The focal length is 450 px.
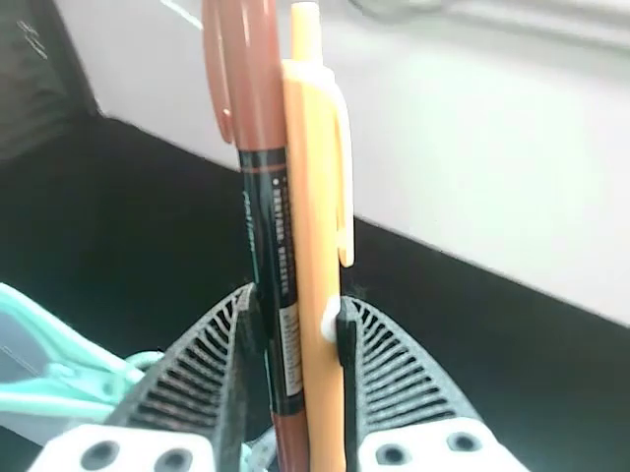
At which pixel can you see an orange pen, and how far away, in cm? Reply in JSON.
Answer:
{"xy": [310, 197], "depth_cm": 11.1}

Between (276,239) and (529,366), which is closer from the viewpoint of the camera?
(276,239)

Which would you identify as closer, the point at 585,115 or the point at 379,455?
the point at 379,455

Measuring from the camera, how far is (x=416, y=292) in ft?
1.462

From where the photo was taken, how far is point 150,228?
516mm

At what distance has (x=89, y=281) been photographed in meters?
0.469

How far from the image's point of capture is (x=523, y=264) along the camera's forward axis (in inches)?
15.01

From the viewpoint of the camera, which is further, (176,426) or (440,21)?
(440,21)

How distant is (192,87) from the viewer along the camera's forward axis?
1.565 feet

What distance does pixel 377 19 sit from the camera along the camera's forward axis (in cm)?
29.4

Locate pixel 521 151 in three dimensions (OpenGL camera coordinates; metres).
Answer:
(0.144, 0.054, -0.310)

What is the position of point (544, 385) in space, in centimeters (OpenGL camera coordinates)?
(19.7, -13.3, -38.0)

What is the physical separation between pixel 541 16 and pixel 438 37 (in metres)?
0.060

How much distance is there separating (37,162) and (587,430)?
70.5 cm

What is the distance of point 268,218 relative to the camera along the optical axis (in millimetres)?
114

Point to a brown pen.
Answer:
[259, 197]

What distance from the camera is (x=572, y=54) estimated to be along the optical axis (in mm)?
250

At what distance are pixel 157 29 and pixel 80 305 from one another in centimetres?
28.6

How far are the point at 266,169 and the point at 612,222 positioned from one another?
0.299 metres
